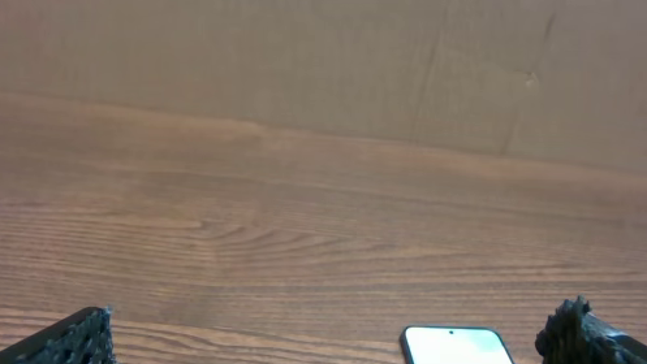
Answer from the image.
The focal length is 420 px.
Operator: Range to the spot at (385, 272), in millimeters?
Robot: approx. 374 millimeters
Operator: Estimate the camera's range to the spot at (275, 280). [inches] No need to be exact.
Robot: approx. 14 inches
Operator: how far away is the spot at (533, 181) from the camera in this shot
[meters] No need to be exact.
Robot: approx. 0.58 meters
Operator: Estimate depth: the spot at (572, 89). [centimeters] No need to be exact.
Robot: approx. 61 centimeters
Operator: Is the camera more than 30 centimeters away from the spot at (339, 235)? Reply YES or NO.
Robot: YES
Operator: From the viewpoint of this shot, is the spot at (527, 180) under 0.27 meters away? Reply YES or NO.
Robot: NO
